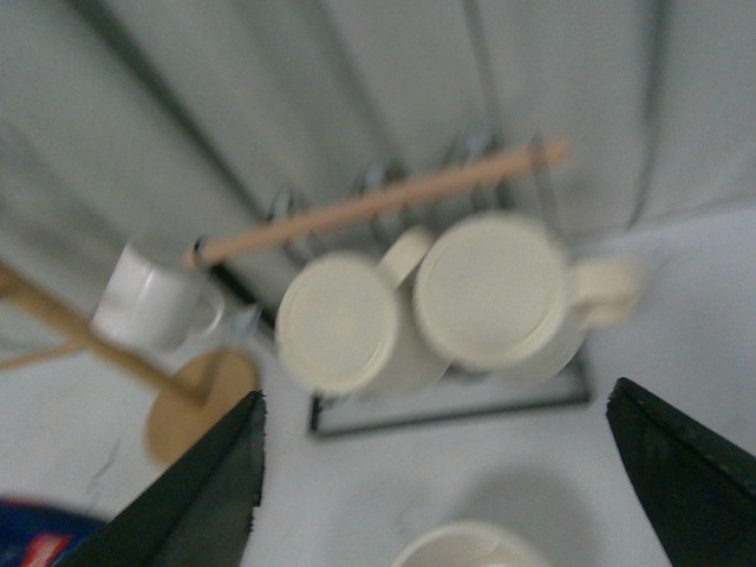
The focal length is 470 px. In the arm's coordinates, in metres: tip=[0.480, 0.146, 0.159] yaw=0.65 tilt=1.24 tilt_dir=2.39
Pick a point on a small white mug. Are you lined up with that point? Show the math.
Small white mug: pixel (502, 301)
Where the gripper would land, going straight down: (565, 564)
Offset right in the picture ≈ 0.011 m, after correcting for the viewing angle (in raw pixels, the point is left of the landing spot)
Offset up in the picture ≈ 0.079 m
Picture right, in the arm's axes = (cos(yaw), sin(yaw)) = (cos(0.65), sin(0.65)) = (0.796, 0.605)
Picture up, in the arm's axes = (-sin(yaw), cos(yaw)) = (-0.605, 0.796)
Move = offset right × picture right + offset up × picture up = 0.011 × (0.796, 0.605) + 0.079 × (-0.605, 0.796) = (-0.039, 0.070) m
Goal = tip + move = (0.480, 0.146) + (-0.039, 0.070) = (0.441, 0.216) m
Distance to move = √((-0.039)² + 0.070²) = 0.080 m
Lined up (within 0.02 m)? 0.080 ≥ 0.02, so no
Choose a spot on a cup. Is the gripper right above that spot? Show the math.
Cup: pixel (347, 336)
Where the gripper would land, going straight down: (565, 564)
Offset right in the picture ≈ -0.065 m
Offset up in the picture ≈ 0.082 m
Picture right, in the arm's axes = (cos(yaw), sin(yaw)) = (cos(0.65), sin(0.65)) = (0.796, 0.605)
Picture up, in the arm's axes = (-sin(yaw), cos(yaw)) = (-0.605, 0.796)
Move = offset right × picture right + offset up × picture up = -0.065 × (0.796, 0.605) + 0.082 × (-0.605, 0.796) = (-0.101, 0.026) m
Goal = tip + move = (0.480, 0.146) + (-0.101, 0.026) = (0.379, 0.172) m
Distance to move = √((-0.101)² + 0.026²) = 0.104 m
Lined up (within 0.02 m)? 0.104 ≥ 0.02, so no
